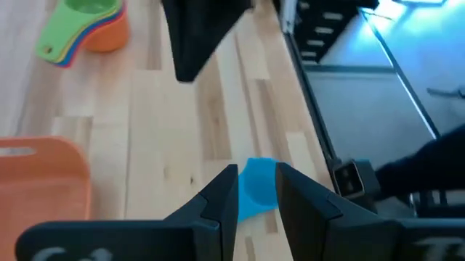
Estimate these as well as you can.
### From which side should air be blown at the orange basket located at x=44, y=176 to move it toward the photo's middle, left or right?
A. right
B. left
B. left

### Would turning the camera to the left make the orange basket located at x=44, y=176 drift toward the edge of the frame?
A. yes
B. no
B. no

